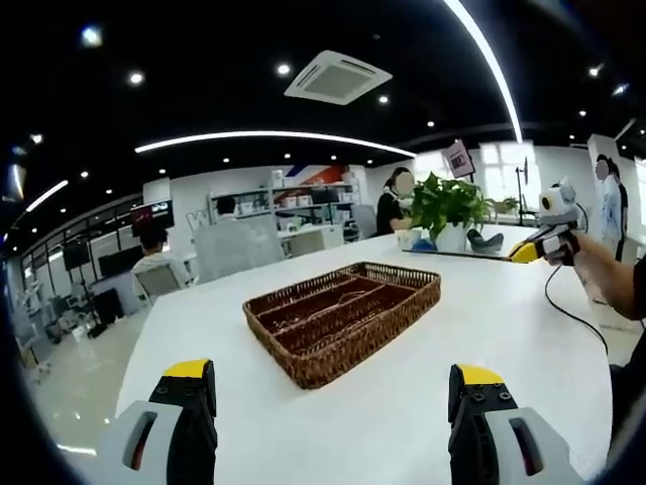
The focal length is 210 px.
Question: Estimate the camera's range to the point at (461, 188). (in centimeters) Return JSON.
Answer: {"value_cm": 63.2}

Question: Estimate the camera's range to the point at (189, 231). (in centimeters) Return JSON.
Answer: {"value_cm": 415.8}

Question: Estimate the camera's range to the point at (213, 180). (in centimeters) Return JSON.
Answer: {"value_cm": 437.6}

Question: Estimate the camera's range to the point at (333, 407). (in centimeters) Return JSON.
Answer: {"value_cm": 19.7}

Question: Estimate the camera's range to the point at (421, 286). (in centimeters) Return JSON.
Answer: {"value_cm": 45.4}

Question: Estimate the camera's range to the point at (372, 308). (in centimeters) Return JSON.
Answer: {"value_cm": 39.7}

